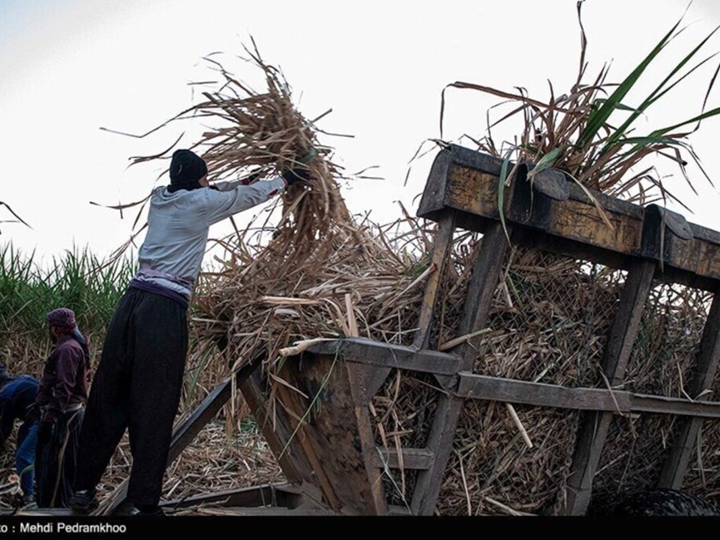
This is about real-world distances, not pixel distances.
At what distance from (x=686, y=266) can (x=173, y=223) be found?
2.72 meters

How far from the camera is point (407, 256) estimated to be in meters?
4.07

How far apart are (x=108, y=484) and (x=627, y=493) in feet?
15.4

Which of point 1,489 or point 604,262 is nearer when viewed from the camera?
point 604,262

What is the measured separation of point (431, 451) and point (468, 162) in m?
1.31

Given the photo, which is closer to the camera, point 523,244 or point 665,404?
point 523,244

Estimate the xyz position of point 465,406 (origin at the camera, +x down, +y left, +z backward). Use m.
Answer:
(0.63, -0.49, -3.55)

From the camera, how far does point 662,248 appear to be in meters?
3.84

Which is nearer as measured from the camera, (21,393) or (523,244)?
(523,244)

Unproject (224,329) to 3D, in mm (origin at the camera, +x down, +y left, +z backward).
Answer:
(329, 747, -4219)

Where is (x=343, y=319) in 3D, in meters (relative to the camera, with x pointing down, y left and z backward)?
(0.22, 0.07, -3.38)

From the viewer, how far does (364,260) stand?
13.8 feet

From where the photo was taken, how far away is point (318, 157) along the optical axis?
4.08 m

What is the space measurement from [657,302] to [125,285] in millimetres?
7996

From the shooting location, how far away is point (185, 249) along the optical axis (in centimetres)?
403

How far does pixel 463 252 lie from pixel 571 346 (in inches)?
30.2

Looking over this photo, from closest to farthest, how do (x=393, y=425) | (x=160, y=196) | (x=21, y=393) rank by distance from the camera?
(x=393, y=425), (x=160, y=196), (x=21, y=393)

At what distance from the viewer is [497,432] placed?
145 inches

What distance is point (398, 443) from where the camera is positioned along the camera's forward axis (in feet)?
11.1

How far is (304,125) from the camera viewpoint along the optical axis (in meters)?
4.09

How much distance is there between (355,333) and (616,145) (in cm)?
159

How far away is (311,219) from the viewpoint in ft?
13.5

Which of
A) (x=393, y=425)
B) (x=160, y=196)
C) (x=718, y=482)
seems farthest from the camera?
(x=718, y=482)
